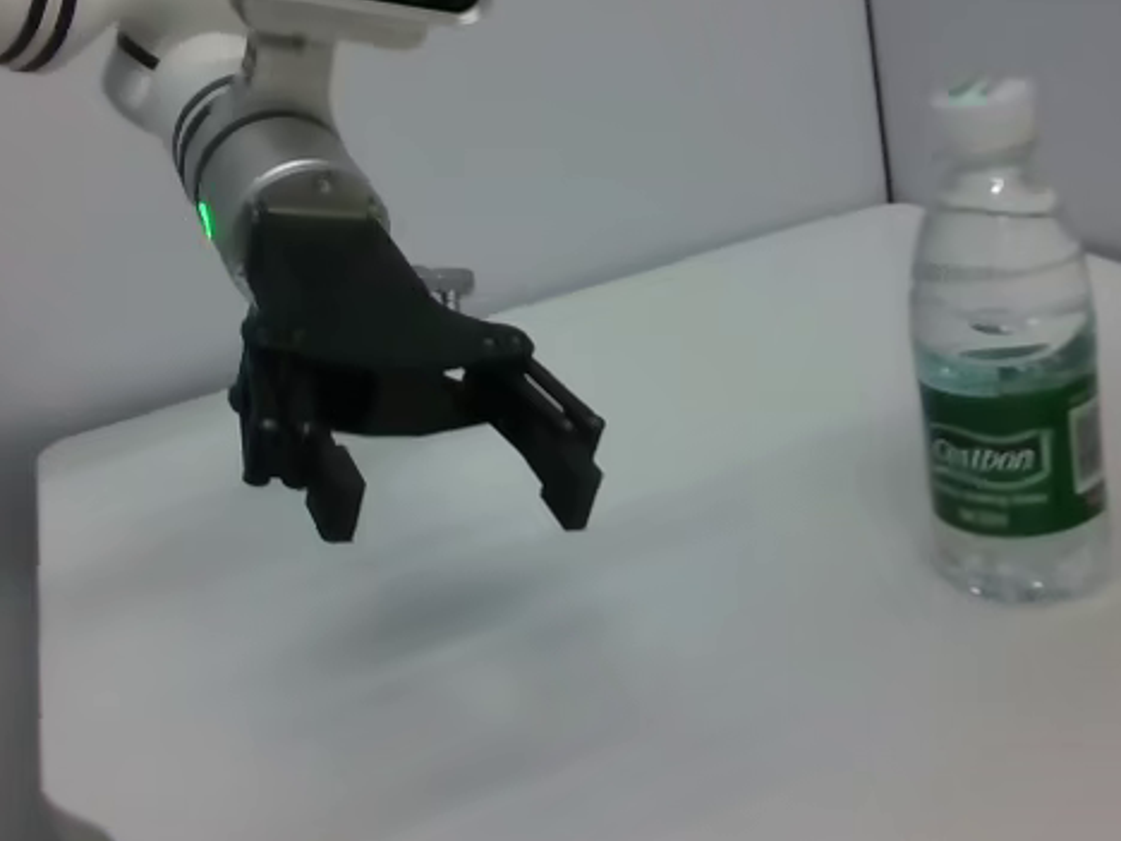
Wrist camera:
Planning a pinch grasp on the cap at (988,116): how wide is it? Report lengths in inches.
1.2
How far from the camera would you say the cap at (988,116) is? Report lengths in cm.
45.2
